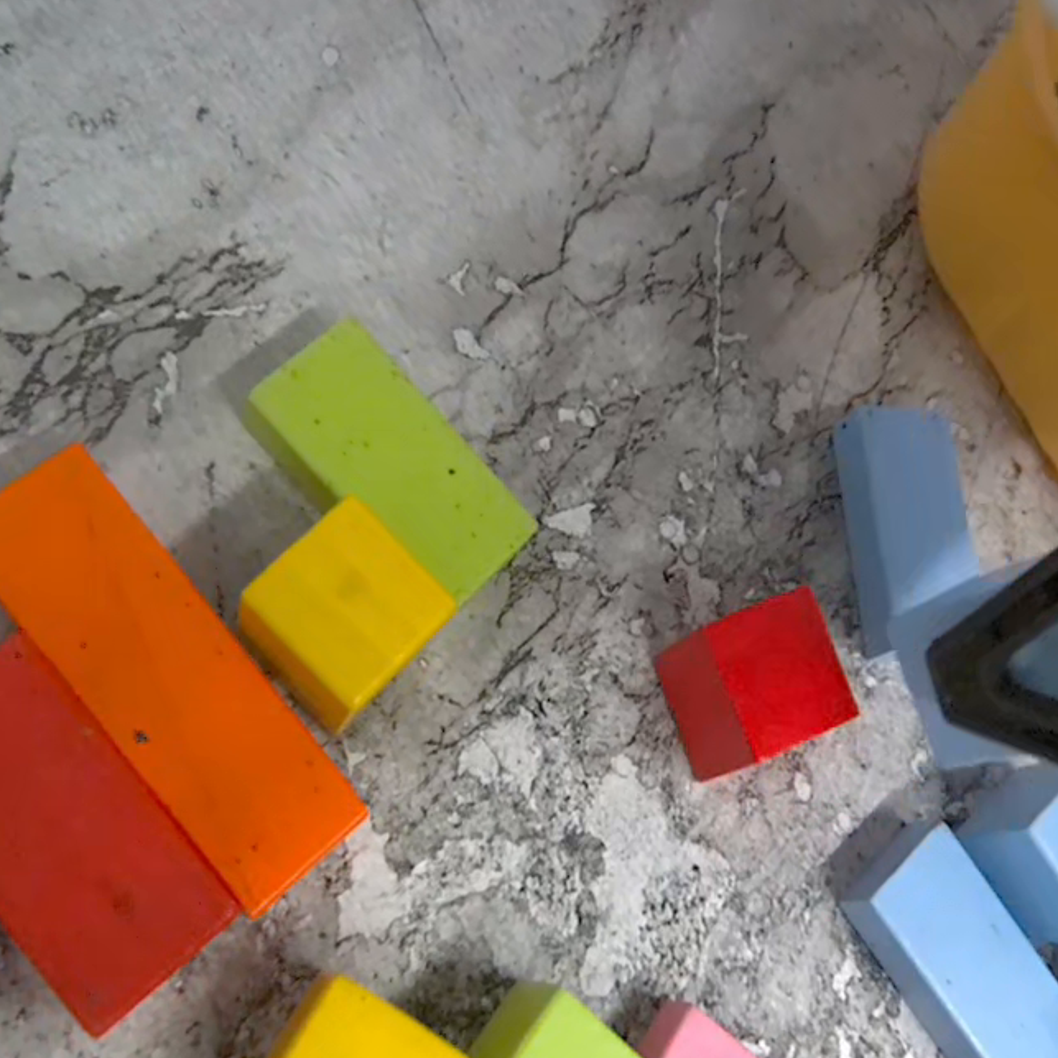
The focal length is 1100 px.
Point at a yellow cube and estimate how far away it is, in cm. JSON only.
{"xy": [346, 609], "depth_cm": 20.4}
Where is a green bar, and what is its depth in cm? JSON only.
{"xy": [390, 453], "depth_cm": 22.8}
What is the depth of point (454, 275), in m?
0.260
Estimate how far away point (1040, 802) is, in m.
0.253
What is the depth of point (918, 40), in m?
0.332
